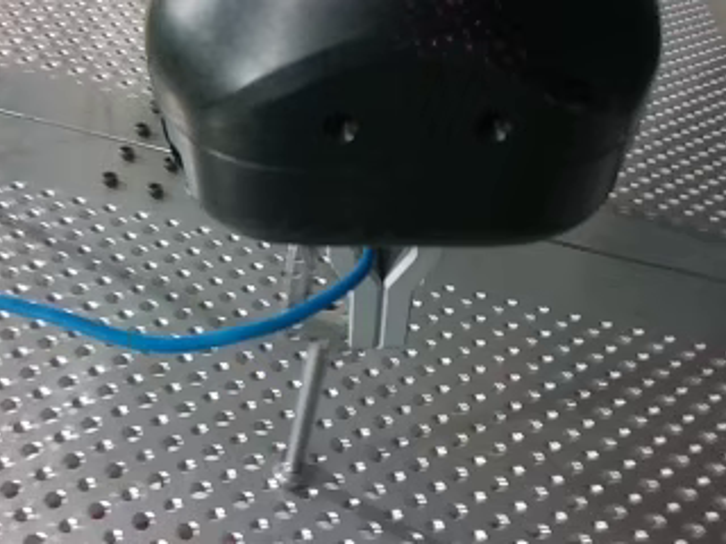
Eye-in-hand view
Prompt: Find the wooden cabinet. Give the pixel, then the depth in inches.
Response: I'd need a view that shows the wooden cabinet, and this one doesn't.

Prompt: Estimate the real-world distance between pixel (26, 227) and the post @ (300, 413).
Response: approx 9.0 inches

